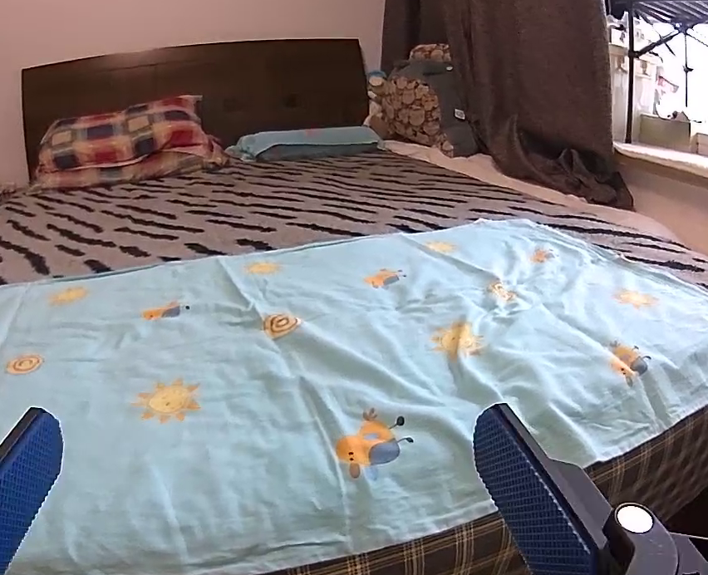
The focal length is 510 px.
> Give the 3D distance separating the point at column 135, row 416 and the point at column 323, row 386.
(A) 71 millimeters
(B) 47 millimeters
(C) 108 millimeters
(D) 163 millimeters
D
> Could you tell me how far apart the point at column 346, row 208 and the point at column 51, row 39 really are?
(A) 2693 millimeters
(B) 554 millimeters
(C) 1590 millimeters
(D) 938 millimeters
C
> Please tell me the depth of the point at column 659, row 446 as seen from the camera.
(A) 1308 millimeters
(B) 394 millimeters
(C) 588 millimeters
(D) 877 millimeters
B
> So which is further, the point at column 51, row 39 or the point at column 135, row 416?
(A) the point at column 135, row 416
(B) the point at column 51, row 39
B
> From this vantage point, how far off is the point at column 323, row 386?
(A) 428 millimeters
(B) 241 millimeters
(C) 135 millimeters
A
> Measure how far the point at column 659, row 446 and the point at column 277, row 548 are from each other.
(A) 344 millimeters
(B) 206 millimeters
A
